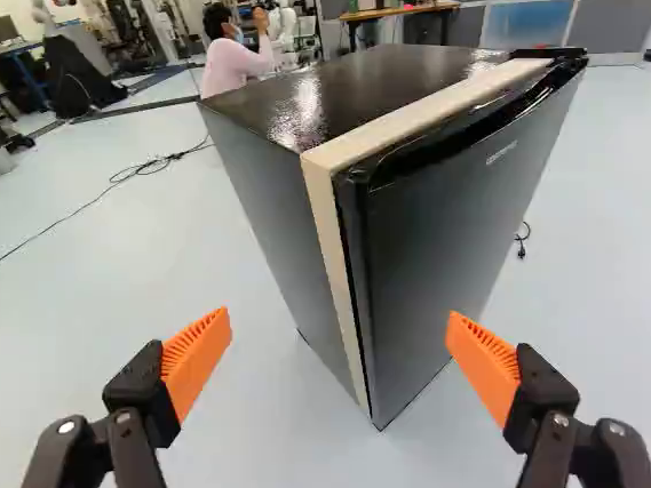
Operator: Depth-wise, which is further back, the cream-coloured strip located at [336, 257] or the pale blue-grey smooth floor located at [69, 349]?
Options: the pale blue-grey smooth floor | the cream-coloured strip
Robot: the pale blue-grey smooth floor
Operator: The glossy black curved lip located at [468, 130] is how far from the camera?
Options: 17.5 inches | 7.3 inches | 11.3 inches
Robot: 11.3 inches
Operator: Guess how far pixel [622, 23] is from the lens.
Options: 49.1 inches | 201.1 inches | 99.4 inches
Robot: 99.4 inches
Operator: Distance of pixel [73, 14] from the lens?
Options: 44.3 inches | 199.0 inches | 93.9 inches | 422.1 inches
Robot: 199.0 inches
